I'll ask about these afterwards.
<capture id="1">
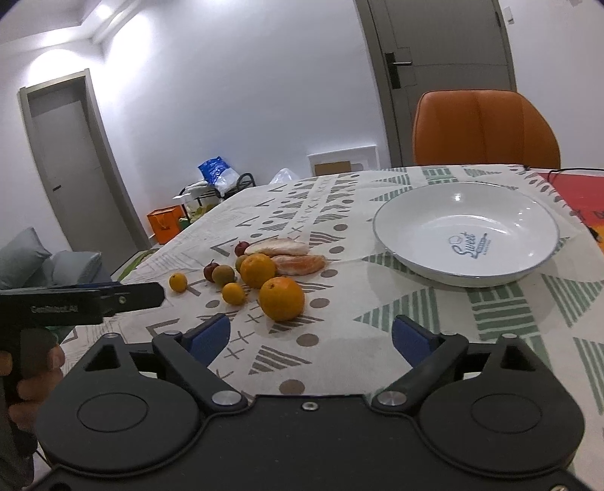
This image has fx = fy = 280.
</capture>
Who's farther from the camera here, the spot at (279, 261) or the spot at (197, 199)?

The spot at (197, 199)

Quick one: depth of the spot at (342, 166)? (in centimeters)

About 175.7 cm

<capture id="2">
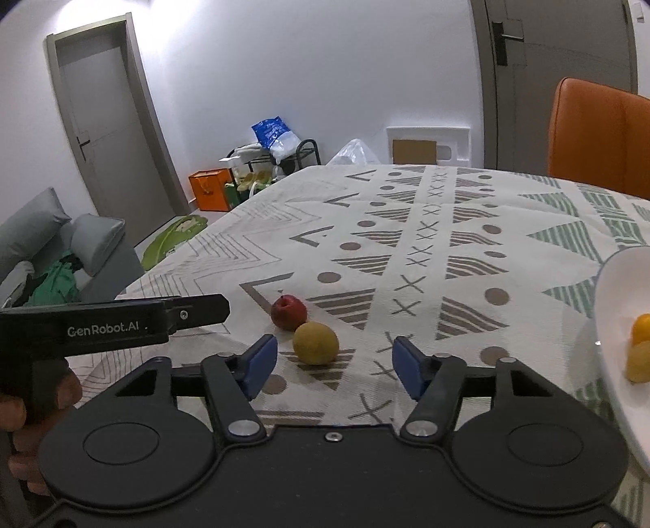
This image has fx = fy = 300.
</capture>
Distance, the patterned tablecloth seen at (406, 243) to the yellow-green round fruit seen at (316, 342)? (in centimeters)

About 13.3 cm

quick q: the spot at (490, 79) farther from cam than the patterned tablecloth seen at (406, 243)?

Yes

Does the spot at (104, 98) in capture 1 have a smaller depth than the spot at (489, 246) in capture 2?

No

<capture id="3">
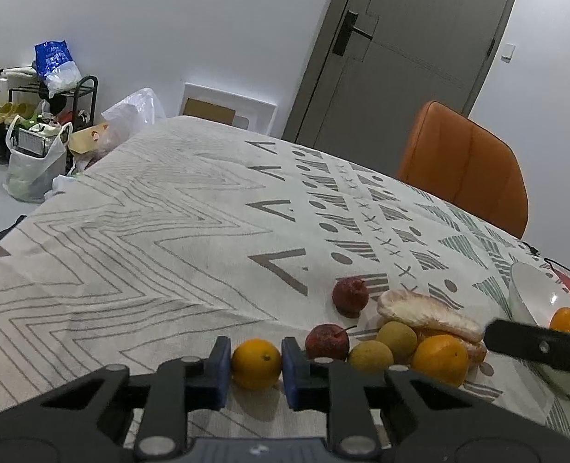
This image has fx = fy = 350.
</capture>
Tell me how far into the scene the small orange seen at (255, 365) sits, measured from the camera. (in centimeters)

About 12.9 cm

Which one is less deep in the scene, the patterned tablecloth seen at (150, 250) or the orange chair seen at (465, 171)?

The patterned tablecloth

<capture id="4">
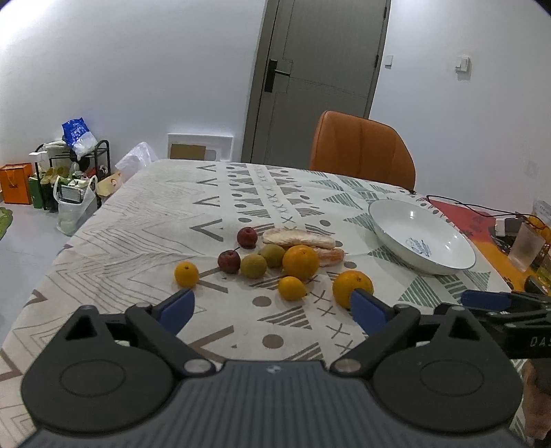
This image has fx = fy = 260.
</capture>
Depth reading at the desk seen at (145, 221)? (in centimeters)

About 31.4 cm

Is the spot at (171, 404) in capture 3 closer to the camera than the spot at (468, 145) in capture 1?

Yes

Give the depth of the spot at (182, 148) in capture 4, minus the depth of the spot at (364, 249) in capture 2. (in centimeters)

133.4 cm

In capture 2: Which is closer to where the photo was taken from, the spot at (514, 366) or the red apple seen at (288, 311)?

The spot at (514, 366)

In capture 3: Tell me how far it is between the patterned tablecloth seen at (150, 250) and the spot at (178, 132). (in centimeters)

About 24.0 cm

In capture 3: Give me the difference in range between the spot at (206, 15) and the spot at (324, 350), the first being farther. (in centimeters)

About 116.4 cm

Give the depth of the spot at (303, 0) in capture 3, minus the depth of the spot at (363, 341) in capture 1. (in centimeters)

111.3 cm

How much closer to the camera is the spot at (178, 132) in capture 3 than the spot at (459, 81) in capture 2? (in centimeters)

79.6 cm

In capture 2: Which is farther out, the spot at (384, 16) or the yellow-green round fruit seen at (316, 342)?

The spot at (384, 16)

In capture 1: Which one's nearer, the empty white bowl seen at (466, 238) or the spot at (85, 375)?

The spot at (85, 375)

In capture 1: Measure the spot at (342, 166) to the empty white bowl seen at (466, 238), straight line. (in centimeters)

About 156.5 cm

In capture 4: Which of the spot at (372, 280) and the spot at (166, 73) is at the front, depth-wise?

The spot at (372, 280)

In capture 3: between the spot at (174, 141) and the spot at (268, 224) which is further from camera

The spot at (174, 141)

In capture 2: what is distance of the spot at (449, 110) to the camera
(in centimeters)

About 131.4 cm

